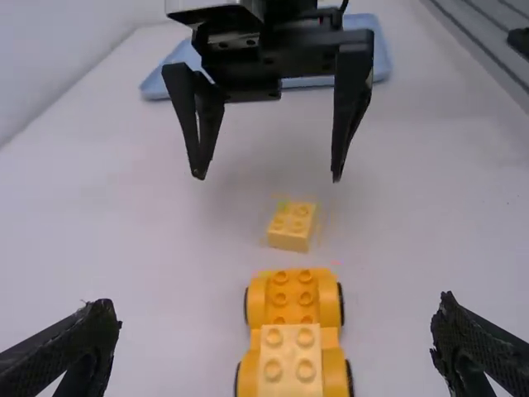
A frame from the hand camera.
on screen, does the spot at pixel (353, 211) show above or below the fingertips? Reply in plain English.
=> The spot at pixel (353, 211) appears above the fingertips in the shot.
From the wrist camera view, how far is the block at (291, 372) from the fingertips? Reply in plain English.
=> Looks like 79 mm.
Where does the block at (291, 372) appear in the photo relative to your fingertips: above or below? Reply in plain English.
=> The block at (291, 372) appears below the fingertips in the photo.
